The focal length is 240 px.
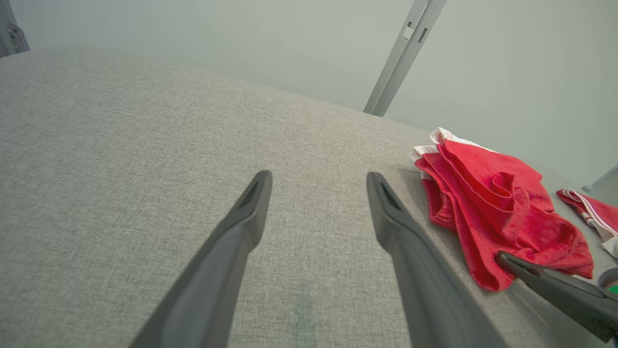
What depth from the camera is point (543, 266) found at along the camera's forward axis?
7.31 inches

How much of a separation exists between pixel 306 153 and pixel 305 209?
0.250ft

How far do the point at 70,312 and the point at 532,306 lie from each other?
0.329 metres

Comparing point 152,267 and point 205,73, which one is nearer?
point 152,267

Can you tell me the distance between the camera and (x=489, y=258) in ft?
0.610

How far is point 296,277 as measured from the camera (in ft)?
0.516

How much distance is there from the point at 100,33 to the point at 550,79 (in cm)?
126.0

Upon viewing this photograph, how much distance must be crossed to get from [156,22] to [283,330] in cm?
73.9

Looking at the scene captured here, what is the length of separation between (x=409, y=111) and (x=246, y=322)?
0.749m

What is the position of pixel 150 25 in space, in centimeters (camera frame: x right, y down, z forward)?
(-40.4, -35.8, 58.3)

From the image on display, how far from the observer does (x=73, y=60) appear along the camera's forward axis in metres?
0.284

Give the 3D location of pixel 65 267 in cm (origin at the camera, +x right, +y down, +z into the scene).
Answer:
(-13.8, 5.8, 12.5)

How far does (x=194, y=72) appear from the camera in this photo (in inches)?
13.34

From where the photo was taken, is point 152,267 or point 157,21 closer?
point 152,267

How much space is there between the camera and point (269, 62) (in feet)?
2.100

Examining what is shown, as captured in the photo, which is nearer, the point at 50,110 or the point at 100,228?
the point at 100,228

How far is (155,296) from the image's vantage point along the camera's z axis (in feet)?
0.422

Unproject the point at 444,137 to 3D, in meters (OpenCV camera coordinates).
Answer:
(0.138, -0.029, 0.237)

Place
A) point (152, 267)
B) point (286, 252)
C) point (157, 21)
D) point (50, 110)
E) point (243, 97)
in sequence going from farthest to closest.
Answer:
1. point (157, 21)
2. point (243, 97)
3. point (50, 110)
4. point (286, 252)
5. point (152, 267)

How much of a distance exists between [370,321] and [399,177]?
161mm

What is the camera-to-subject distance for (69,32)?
58.8 cm

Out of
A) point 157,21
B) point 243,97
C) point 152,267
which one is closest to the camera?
point 152,267

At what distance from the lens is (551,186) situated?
0.409 metres
